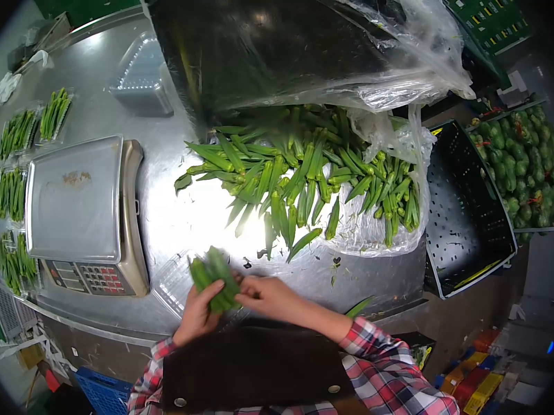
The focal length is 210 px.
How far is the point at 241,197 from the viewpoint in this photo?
1.387ft

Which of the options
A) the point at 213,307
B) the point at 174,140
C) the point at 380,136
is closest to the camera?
the point at 213,307

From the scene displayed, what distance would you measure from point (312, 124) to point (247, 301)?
38.5cm

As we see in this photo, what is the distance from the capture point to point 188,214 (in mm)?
429

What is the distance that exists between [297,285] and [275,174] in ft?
0.816

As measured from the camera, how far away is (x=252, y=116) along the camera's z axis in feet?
1.371

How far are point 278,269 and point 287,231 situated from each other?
8.7 centimetres

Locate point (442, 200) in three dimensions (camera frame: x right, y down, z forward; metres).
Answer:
(0.744, -0.033, 0.750)

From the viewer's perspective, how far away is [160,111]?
415 millimetres

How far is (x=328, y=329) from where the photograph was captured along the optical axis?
30.0 cm

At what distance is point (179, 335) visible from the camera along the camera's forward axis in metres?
0.280

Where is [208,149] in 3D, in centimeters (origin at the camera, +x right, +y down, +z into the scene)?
(-13.7, -11.7, 40.1)

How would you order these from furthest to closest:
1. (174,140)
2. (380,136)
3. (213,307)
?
(174,140) > (380,136) > (213,307)

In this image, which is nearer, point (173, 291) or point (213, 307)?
point (213, 307)

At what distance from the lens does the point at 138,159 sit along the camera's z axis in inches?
14.57

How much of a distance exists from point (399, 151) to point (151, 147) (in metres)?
0.564

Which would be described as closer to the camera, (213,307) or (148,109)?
(213,307)

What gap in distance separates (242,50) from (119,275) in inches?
17.10

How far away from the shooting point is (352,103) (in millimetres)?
247

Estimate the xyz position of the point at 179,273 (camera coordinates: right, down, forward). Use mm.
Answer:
(-210, 143, 411)

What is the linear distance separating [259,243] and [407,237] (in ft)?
1.324

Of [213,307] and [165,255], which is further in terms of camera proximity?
[165,255]

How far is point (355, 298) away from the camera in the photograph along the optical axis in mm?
475
